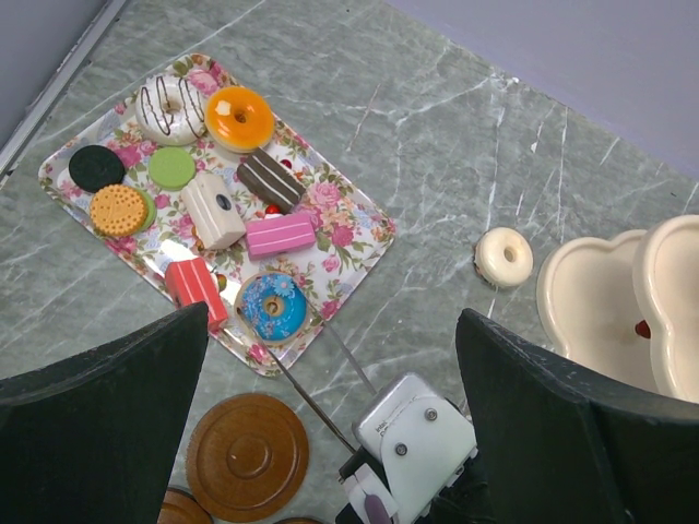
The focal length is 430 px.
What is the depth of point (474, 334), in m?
0.127
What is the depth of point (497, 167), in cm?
54.1
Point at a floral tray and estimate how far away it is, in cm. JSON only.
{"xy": [355, 231], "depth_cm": 46.7}
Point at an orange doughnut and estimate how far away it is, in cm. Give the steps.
Pixel: (238, 117)
Opposite edges: (205, 120), (273, 120)
Size in pixels = 273 - 205 = 68 px
True size: about 6.7 cm
Depth = focal length * true size / size in pixels = 430 * 6.7 / 68 = 42.4 cm
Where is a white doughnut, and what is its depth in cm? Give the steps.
Pixel: (168, 103)
Opposite edges: (170, 75), (170, 145)
Size in pixels = 145 - 75 = 70 px
True size: about 6.9 cm
Depth = focal length * true size / size in pixels = 430 * 6.9 / 70 = 42.4 cm
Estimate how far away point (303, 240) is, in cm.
42.2
